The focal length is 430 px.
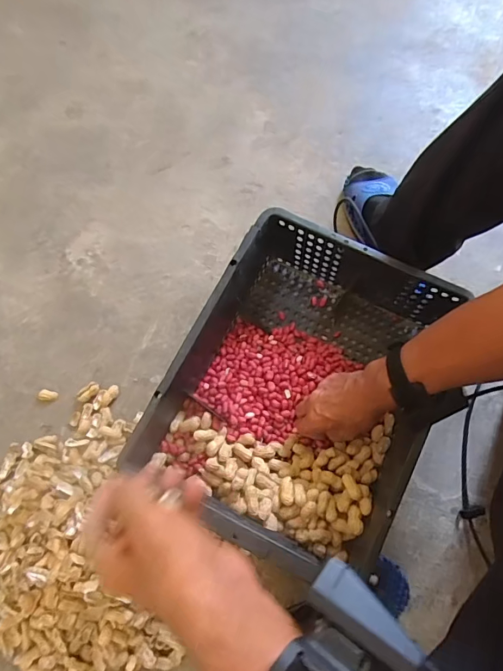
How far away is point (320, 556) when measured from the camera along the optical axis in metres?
0.508

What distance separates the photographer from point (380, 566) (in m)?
0.548

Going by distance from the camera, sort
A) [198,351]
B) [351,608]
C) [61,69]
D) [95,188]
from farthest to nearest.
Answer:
1. [61,69]
2. [95,188]
3. [198,351]
4. [351,608]

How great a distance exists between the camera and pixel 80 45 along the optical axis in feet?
2.879

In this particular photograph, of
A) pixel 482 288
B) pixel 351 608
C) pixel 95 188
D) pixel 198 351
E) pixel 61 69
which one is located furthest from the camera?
pixel 61 69

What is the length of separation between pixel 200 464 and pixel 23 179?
59.2 centimetres

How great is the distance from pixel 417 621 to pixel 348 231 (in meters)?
0.587

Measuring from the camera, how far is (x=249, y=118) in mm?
821

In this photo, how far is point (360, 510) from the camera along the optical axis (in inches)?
20.20

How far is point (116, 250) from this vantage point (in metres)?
0.749

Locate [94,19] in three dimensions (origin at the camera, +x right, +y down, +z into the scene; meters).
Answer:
(-0.302, -0.611, 0.891)

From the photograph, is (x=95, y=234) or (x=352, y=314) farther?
(x=95, y=234)

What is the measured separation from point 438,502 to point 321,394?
0.246m

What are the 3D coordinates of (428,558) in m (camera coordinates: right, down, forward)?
(0.243, 0.306, 0.569)

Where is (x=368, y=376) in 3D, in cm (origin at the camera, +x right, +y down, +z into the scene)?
(13.4, 4.8, 48.8)

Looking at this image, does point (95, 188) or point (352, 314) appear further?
point (95, 188)

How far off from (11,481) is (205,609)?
1.669 feet

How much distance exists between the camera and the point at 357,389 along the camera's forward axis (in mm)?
495

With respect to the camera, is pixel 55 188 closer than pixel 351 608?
No

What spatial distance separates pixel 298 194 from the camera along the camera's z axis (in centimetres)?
75.9

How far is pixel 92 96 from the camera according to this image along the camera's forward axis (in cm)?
84.5

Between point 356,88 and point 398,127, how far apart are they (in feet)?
0.375

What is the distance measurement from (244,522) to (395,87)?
32.14 inches
